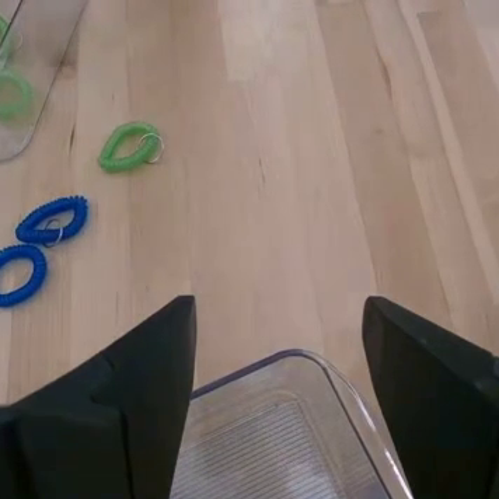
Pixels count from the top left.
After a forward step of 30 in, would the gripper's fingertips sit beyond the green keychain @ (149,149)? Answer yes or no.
yes
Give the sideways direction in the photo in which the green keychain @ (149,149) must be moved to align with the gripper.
right
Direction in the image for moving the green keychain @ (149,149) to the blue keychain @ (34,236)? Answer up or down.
down
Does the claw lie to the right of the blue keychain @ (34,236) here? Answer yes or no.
yes
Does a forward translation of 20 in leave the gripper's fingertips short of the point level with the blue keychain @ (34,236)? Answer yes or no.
no
